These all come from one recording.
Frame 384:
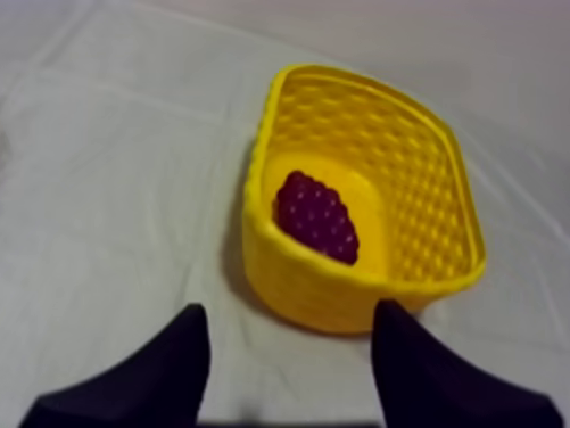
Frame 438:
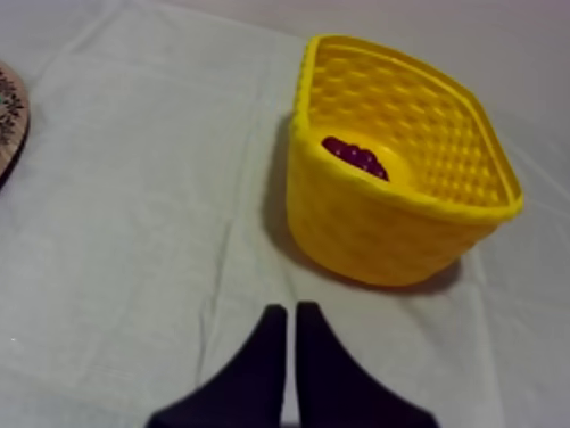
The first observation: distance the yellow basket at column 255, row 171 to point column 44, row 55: 0.348 m
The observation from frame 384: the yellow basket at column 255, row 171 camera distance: 0.267 m
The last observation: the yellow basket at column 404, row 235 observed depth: 0.273 m
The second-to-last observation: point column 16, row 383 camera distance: 0.242 m
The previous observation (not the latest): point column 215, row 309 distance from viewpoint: 0.326 m
